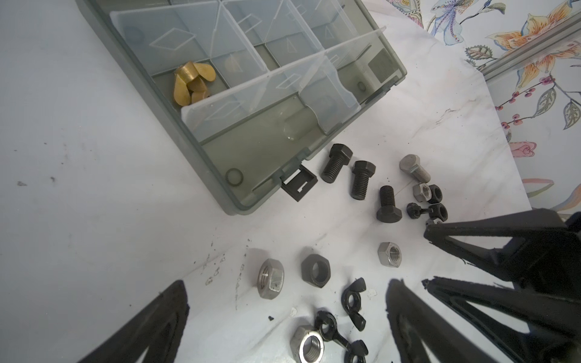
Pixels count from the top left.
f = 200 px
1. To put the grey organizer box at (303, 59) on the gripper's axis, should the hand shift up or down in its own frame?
Move up.
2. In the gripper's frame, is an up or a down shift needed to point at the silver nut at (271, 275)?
Move down.
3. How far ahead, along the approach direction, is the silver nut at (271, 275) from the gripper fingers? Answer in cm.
About 4 centimeters, forward only.
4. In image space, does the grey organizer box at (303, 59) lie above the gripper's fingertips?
Yes.
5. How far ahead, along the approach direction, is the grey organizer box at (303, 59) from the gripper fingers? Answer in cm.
About 13 centimeters, forward only.
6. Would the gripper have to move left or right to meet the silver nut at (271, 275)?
The answer is left.
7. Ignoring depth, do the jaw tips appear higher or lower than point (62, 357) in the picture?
The jaw tips are higher in the picture.
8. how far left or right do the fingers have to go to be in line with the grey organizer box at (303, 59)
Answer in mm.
My estimate is 16 millimeters right.
